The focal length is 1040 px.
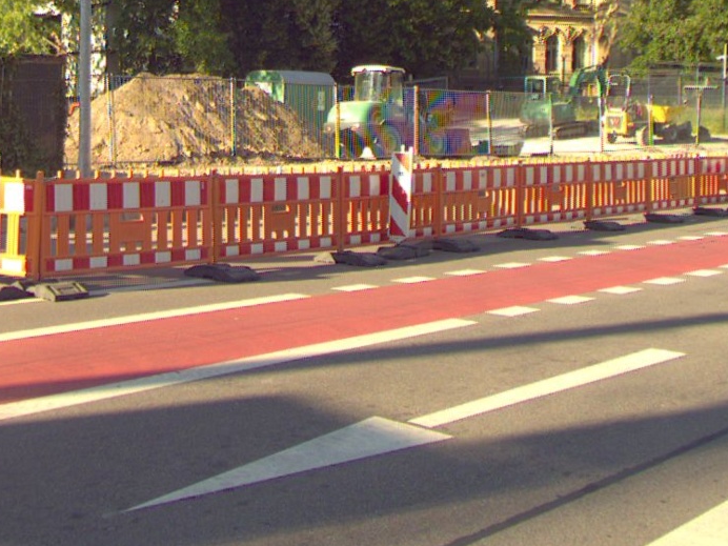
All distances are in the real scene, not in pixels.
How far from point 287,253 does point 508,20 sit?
72.9 m

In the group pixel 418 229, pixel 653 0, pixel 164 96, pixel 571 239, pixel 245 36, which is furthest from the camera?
pixel 653 0

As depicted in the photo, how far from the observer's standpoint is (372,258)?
12512 mm

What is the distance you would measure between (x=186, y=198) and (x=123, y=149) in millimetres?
12314

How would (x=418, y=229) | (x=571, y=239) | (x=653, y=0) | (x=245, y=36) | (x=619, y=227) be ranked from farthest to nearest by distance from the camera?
1. (x=653, y=0)
2. (x=245, y=36)
3. (x=619, y=227)
4. (x=571, y=239)
5. (x=418, y=229)

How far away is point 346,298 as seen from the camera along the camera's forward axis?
378 inches

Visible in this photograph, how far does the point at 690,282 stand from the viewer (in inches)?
449

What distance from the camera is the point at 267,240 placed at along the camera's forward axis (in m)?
11.8

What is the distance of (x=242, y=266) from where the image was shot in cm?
1093

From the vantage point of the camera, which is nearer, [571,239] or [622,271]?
[622,271]

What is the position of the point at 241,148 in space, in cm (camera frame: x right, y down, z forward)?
(-282, -274, 2421)

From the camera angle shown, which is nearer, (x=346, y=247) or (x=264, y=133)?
(x=346, y=247)

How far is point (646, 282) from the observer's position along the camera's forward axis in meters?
11.2

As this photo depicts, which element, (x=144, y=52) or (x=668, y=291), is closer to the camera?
(x=668, y=291)

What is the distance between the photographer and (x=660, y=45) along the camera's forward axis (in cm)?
8004

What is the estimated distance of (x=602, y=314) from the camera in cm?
927

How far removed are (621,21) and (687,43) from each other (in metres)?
7.48

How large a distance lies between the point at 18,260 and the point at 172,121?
14532mm

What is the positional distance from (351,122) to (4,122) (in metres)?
15.7

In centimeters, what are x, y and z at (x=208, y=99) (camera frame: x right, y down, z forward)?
(-377, -405, 2537)

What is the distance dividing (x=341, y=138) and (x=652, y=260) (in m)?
14.5

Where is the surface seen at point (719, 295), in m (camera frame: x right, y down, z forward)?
(3.11, 0.14, 10.52)

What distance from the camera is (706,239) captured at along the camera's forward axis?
15.7 m
